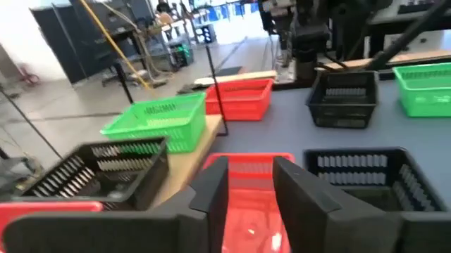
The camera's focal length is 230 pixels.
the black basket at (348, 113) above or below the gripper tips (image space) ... Above.
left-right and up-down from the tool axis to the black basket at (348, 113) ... Right: 19 cm, then down: 5 cm.
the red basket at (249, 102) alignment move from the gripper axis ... Right: 3 cm, then down: 5 cm.
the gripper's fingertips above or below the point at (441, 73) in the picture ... Below.
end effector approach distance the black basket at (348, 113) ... 27 cm.
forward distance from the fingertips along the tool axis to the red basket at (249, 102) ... 37 cm.
